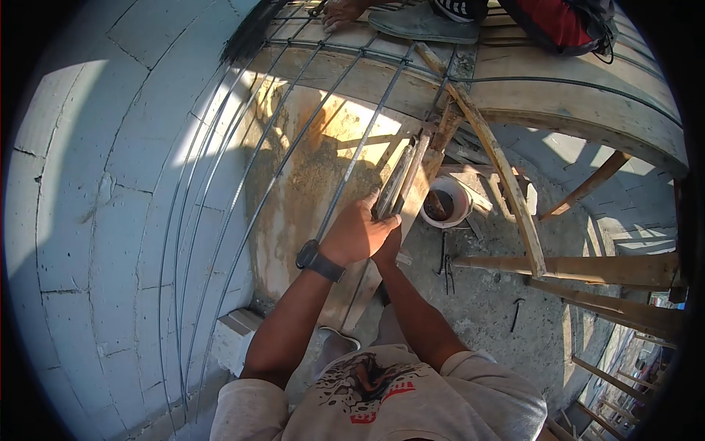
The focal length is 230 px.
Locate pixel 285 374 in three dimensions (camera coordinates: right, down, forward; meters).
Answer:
(-0.105, 0.235, 0.287)

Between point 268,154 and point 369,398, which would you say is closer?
point 369,398

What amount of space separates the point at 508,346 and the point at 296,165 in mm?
1836

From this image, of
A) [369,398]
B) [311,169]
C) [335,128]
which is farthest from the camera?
[311,169]

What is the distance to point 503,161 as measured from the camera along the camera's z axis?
1.158ft

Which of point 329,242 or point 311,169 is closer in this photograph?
point 329,242

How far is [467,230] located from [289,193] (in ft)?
3.658

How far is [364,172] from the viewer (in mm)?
717

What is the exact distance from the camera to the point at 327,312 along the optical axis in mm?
1272

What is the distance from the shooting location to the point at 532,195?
1106 mm

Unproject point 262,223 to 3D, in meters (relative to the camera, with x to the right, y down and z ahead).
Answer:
(-0.438, -0.007, 1.033)

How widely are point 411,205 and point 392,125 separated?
0.268 m

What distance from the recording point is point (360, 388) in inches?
11.76

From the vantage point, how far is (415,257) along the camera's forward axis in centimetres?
133.2

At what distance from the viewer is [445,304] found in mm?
1294

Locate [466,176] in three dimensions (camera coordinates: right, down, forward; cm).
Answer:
(76.9, -32.5, 135.9)

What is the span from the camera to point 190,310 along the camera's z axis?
78.4 centimetres

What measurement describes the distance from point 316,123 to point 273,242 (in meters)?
0.635

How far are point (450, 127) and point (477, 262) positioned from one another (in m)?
0.759

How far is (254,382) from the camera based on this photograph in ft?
0.749

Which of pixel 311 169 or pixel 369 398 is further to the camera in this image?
pixel 311 169

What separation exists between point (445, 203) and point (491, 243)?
441 mm

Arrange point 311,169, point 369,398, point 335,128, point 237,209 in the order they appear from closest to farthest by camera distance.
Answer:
point 369,398 < point 335,128 < point 311,169 < point 237,209
